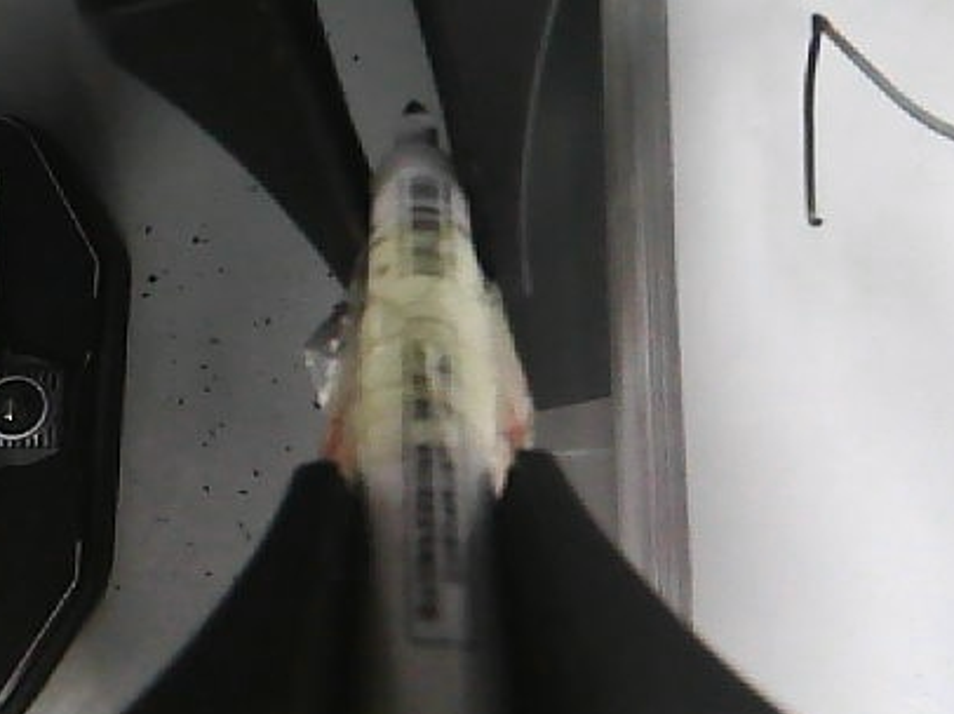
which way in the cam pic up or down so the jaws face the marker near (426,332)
up
